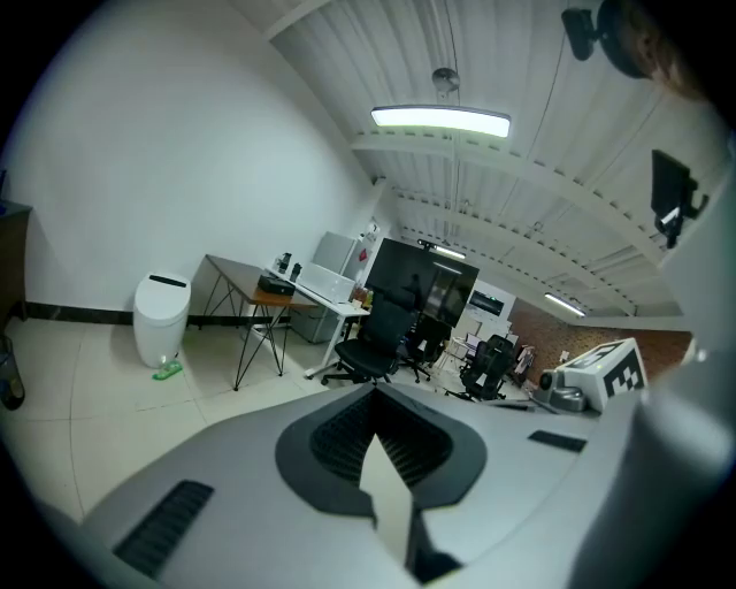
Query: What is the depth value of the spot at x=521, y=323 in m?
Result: 4.38
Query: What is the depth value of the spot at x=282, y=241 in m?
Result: 1.84
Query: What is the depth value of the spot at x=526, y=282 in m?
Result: 3.51
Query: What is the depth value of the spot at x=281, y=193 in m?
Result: 1.56
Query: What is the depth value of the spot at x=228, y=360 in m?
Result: 1.18
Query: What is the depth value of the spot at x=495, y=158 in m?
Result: 1.27
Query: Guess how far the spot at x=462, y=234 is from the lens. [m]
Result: 3.47
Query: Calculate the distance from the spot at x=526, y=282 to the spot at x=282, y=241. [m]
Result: 5.20
